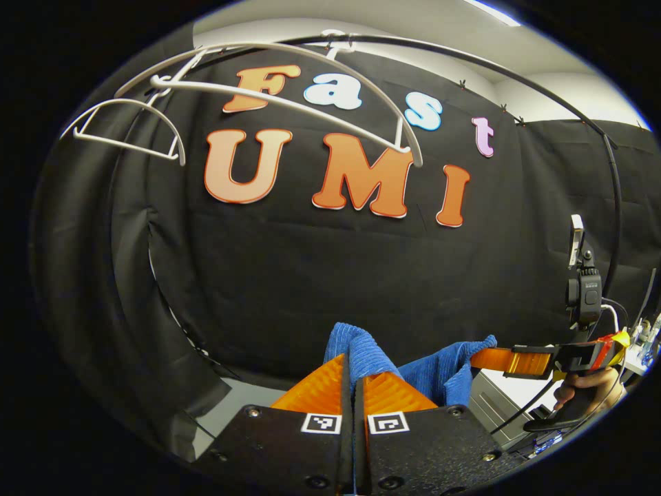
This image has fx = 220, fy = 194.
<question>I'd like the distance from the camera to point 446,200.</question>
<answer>78.4 centimetres</answer>
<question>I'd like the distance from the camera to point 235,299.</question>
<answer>78.5 centimetres</answer>
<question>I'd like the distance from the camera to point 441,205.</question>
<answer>78.5 centimetres</answer>
